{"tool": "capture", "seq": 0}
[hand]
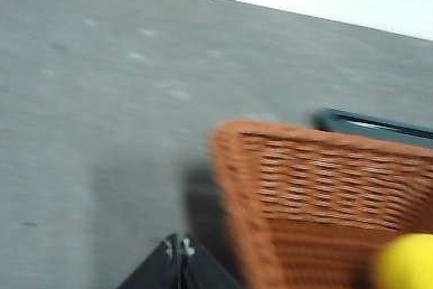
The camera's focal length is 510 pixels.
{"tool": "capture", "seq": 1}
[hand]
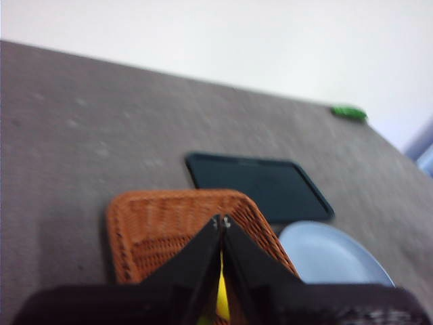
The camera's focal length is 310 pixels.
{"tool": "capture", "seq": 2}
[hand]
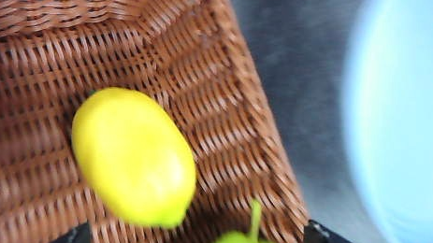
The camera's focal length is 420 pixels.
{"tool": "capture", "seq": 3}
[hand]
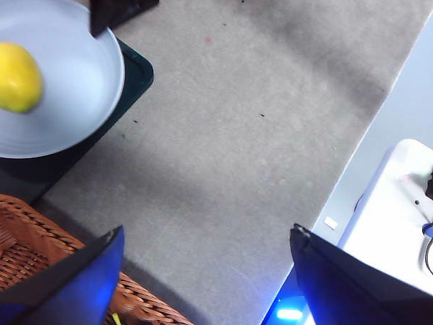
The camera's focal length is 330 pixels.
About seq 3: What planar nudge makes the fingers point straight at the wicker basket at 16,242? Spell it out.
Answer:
Twenty centimetres to the left, twelve centimetres down.
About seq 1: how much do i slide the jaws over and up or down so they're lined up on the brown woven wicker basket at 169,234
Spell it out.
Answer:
Seven centimetres to the left, fifteen centimetres down.
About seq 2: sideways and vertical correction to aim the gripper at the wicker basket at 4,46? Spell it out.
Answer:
Eleven centimetres to the left, four centimetres up.
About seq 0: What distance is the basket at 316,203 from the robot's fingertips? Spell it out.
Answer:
Twenty-three centimetres.
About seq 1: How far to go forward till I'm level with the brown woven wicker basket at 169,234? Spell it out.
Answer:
Twenty-two centimetres.
